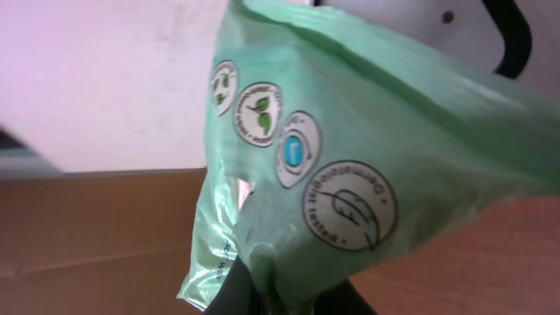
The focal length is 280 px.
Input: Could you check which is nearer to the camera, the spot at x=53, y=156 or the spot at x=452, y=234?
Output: spot at x=452, y=234
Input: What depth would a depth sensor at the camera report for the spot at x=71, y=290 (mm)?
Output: 650
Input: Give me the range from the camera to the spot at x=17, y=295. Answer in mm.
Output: 602
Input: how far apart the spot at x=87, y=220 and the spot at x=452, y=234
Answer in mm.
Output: 795
